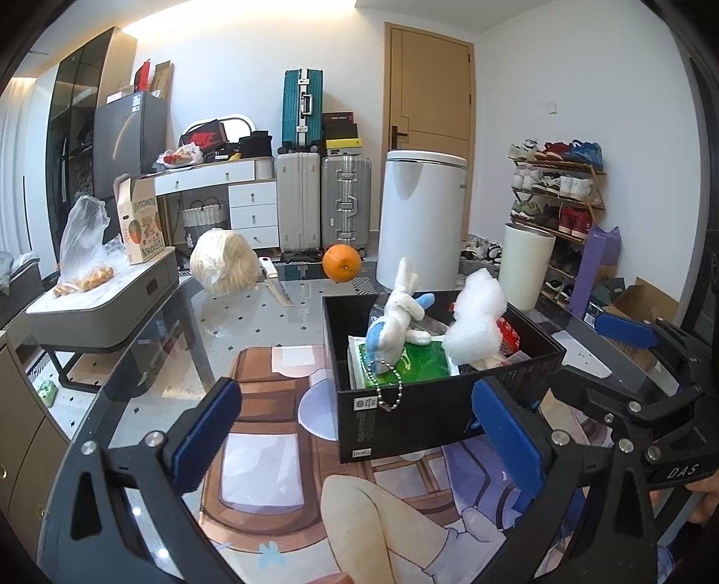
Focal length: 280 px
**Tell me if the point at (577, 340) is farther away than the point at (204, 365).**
yes

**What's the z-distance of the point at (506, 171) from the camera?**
approximately 190.2 centimeters

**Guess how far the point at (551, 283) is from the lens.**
approximately 146.2 centimeters

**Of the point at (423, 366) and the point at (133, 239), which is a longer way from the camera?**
the point at (133, 239)

